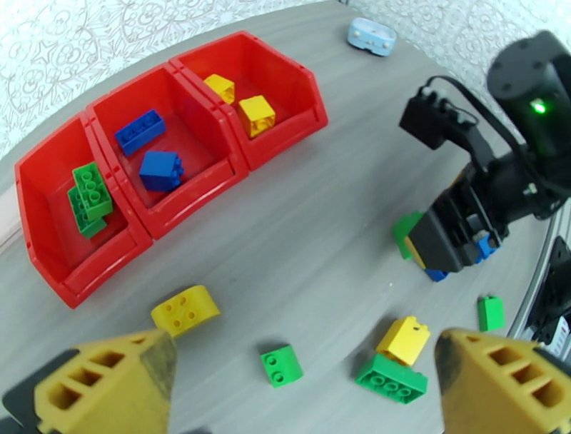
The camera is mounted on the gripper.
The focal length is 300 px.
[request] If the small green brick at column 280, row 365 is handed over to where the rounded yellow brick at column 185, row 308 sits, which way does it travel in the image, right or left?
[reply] Left
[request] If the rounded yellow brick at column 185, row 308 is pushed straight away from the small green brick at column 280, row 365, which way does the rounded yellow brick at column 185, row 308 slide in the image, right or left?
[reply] Left
